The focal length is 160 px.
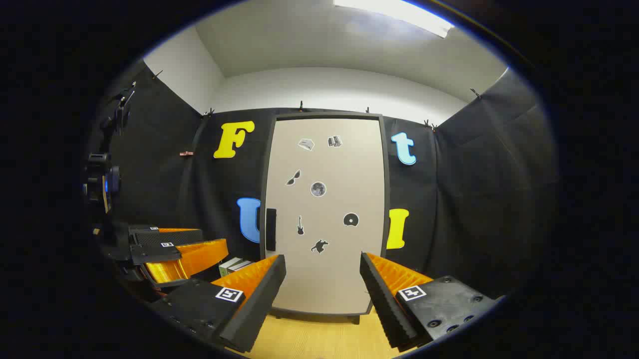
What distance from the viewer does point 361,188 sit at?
459 millimetres

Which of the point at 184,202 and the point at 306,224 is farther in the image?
the point at 184,202

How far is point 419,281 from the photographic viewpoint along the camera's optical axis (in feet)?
0.238

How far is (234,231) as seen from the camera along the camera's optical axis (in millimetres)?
886

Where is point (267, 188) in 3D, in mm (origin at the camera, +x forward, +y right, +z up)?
(465, -157, -18)

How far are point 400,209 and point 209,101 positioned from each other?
2.152 metres

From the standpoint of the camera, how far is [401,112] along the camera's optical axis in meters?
1.189

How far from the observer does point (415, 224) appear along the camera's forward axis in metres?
0.919

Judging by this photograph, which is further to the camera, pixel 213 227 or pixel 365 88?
pixel 365 88

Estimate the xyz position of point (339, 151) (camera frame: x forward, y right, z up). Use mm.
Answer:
(479, 60, 109)

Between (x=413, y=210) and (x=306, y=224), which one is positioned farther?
(x=413, y=210)

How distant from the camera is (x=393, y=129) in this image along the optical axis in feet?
3.373

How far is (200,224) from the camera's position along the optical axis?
0.863 m

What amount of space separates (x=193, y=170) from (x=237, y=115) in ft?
1.878

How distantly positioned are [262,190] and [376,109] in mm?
1237

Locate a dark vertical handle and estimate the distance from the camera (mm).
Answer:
(271, 230), 429 mm

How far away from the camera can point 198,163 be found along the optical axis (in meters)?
0.919

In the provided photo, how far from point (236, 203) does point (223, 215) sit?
137 millimetres

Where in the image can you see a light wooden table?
(314, 339)
